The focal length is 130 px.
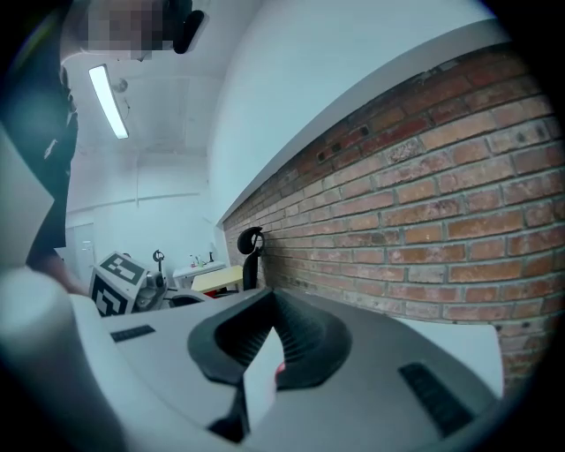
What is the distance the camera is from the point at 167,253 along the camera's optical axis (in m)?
1.740

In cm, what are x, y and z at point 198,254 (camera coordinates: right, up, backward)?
(-139.2, -49.9, -202.5)

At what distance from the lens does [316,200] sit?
55.4 cm

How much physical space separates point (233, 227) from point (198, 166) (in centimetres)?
163.2

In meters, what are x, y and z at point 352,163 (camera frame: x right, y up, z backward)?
(0.245, 0.209, -0.397)

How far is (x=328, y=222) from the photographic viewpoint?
0.517 m

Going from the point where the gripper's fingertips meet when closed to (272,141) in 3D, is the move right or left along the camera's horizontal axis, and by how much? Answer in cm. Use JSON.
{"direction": "left", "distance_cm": 2.8}

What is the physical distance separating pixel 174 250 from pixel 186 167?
1.543 metres

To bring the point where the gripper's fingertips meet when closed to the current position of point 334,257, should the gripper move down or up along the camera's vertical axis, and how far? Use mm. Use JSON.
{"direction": "down", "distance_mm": 78}

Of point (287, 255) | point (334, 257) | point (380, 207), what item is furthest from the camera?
point (287, 255)

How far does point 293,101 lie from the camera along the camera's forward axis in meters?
0.376

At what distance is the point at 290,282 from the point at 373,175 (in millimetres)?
703

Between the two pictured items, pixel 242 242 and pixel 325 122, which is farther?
pixel 242 242

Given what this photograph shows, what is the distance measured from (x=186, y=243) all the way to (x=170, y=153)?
1.785m

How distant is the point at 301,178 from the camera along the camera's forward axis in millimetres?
605

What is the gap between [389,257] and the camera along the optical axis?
335mm

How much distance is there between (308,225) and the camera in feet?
2.007

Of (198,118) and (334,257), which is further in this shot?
(198,118)

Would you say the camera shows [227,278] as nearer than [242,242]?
No

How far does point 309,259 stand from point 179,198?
242.9 centimetres

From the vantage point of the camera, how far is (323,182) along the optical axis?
0.511 metres

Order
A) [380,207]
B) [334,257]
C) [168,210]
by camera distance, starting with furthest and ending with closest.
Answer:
[168,210], [334,257], [380,207]

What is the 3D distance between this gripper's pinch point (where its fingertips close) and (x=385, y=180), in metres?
0.425

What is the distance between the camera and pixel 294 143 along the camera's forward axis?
45.8cm

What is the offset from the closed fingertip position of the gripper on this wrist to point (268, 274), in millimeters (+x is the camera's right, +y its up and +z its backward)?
(-85, -340, -905)

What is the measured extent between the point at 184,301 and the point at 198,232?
2292 millimetres

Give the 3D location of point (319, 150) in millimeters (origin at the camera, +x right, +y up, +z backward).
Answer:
(159, 307, -495)
